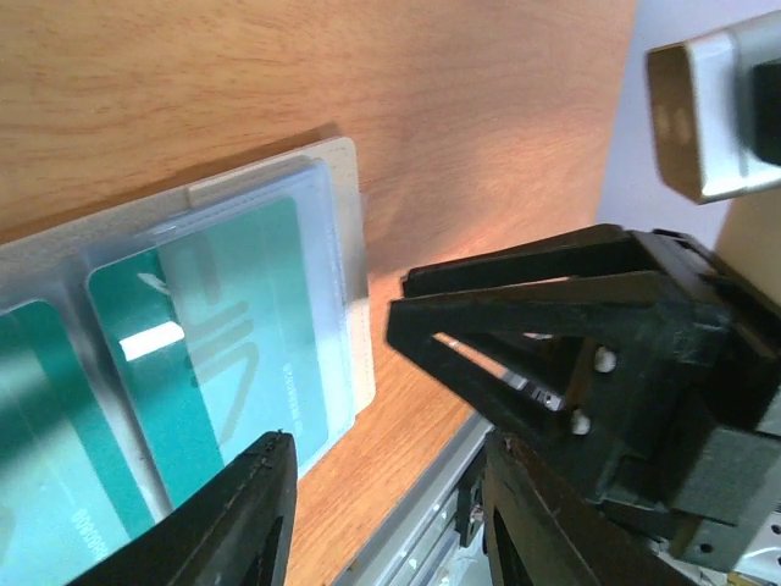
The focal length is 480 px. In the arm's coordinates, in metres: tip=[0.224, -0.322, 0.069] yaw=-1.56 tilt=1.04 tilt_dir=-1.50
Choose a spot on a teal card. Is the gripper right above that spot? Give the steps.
Teal card: at (204, 314)
Going straight down, the gripper lands at: (219, 383)
Offset right in the picture ≈ -0.001 m
Offset up in the picture ≈ 0.019 m
Picture right, in the arm's axes = (cos(yaw), sin(yaw)) = (cos(-1.56), sin(-1.56)) = (0.011, -1.000)
Picture up, in the arm's axes = (-sin(yaw), cos(yaw)) = (1.000, 0.011)
Move = offset right · picture right + offset up · picture up = -0.001 · (0.011, -1.000) + 0.019 · (1.000, 0.011) = (0.019, 0.001) m
New position = tip + move = (0.224, -0.322) + (0.019, 0.001) = (0.243, -0.321) m
Distance to move = √(0.019² + 0.001²) = 0.019 m
Lined up (within 0.02 m)? 0.019 < 0.02, so yes
